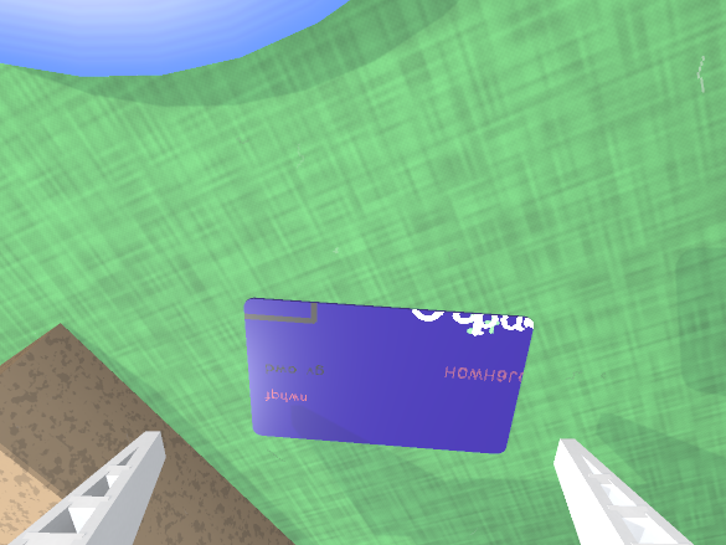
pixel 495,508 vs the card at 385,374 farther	Pixel 495,508.
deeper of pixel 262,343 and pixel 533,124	Pixel 262,343.
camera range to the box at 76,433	0.14 m.
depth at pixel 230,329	0.15 m.
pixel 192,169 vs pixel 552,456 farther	Pixel 552,456.
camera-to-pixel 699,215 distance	0.13 m.
